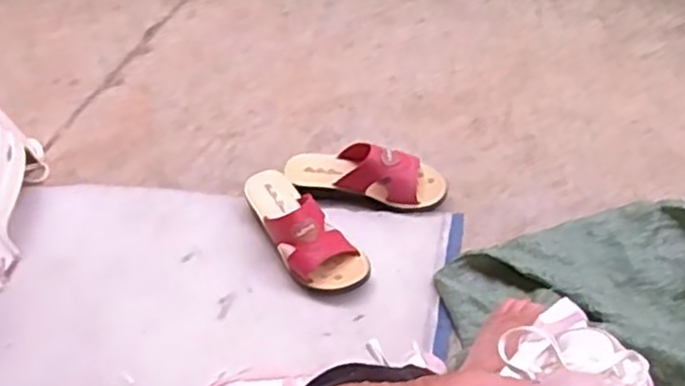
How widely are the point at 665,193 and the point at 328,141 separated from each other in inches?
19.42

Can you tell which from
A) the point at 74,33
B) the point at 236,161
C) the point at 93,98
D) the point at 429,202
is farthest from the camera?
the point at 74,33

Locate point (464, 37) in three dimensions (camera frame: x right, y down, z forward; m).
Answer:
(0.214, -0.273, 1.261)

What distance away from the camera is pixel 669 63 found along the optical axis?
1.17 m

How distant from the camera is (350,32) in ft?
4.27

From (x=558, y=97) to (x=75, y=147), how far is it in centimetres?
77.4

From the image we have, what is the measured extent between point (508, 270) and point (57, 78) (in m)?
0.88

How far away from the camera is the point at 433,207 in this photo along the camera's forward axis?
1.01m

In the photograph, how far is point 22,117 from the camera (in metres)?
1.26

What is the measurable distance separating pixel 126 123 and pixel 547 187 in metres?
0.67

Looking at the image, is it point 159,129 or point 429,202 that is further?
point 159,129

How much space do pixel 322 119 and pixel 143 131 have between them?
11.45 inches

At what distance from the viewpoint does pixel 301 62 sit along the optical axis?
1263mm

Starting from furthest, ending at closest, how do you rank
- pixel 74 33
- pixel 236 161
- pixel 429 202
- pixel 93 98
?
pixel 74 33 → pixel 93 98 → pixel 236 161 → pixel 429 202

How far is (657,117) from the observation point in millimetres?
1089

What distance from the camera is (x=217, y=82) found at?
4.081 feet

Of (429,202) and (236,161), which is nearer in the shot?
(429,202)

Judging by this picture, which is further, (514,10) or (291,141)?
(514,10)

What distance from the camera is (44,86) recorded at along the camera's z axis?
130.4 cm

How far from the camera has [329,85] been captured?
1201mm

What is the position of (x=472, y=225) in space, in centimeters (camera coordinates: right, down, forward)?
(17.9, 4.5, 99.7)

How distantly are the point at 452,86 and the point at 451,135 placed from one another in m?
0.11

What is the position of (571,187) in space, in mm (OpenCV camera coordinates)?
(326, -8, 1024)
